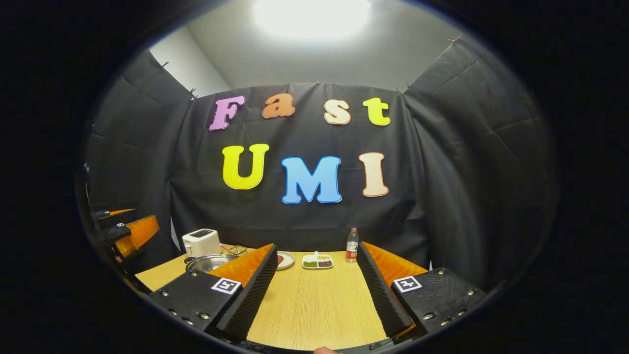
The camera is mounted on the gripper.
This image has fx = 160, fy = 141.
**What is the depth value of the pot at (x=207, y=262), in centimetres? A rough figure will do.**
37 centimetres.

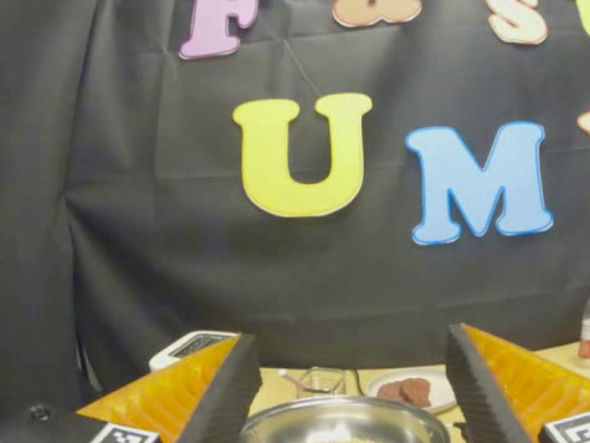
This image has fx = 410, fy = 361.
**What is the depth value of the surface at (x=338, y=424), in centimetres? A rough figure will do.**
56 centimetres.

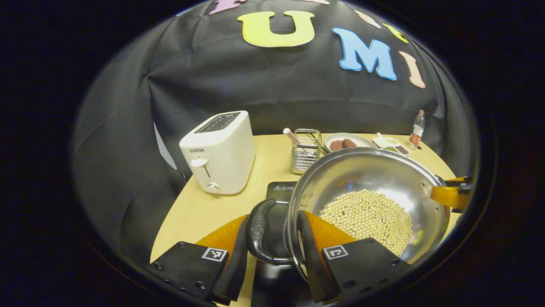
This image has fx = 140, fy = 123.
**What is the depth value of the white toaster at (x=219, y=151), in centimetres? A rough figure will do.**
24 centimetres.

